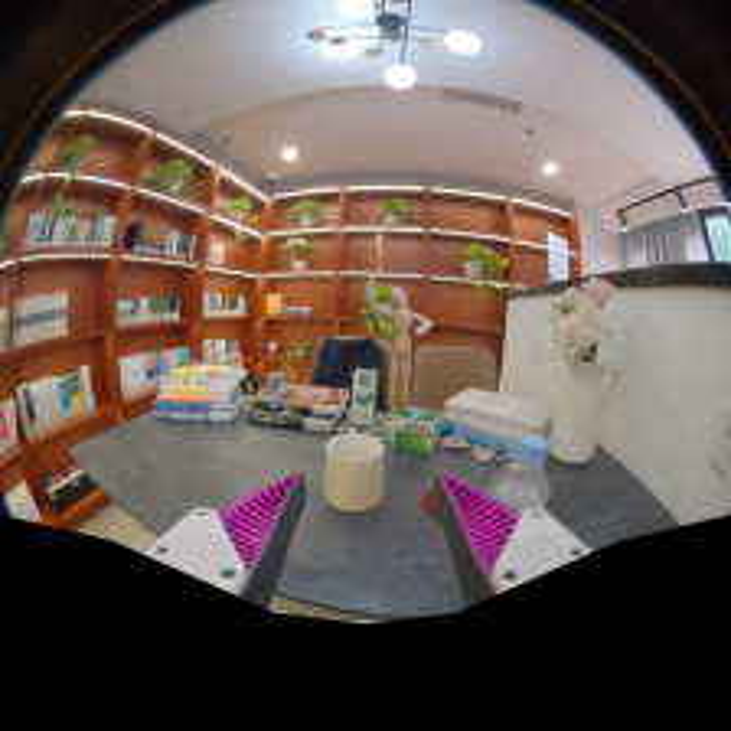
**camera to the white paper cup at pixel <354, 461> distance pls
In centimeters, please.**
34.0 cm

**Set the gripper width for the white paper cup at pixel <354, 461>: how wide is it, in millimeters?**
78 mm

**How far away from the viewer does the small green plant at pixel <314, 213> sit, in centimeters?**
237.8 cm

